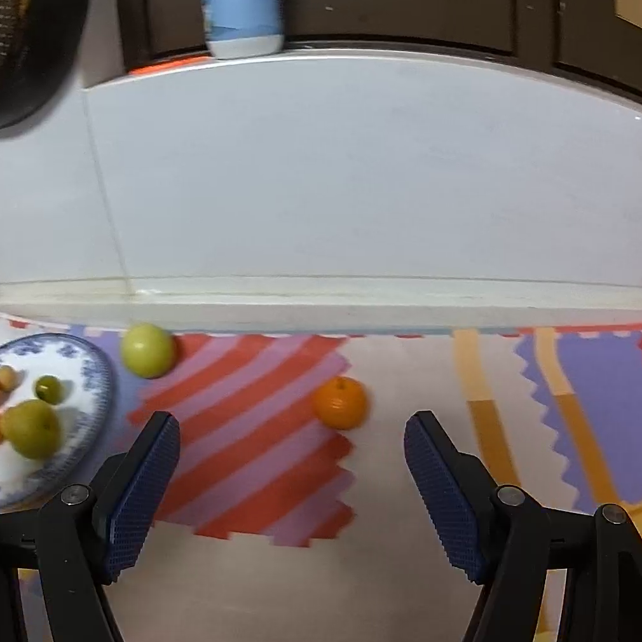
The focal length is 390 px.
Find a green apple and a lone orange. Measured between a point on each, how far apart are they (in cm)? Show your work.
Green apple: at (148, 350), depth ≈ 31.5 cm
Lone orange: at (338, 402), depth ≈ 26.5 cm
Difference across the image ≈ 15.6 cm
Depth difference = 31.5 - 26.5 = 5.0 cm
Distance = √(difference across the image² + depth difference²) = √(15.6² + 5.0²) = 16.4 cm
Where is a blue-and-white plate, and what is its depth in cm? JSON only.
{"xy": [96, 381], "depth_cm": 31.5}
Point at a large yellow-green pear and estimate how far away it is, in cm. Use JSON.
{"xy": [32, 428], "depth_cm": 23.5}
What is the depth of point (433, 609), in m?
0.165
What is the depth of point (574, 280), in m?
0.311
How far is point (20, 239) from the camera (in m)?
0.339
